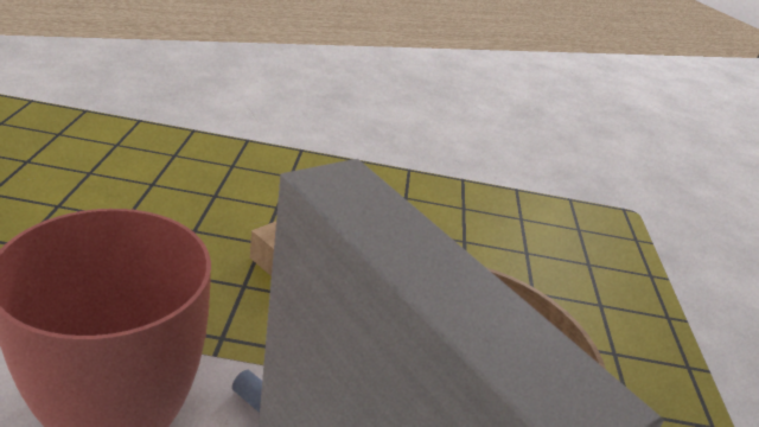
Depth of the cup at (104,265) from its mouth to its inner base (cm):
9.7
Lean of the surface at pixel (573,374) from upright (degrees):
90
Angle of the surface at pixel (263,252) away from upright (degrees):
0
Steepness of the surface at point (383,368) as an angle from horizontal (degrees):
90
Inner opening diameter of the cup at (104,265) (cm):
9.1
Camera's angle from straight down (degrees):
57
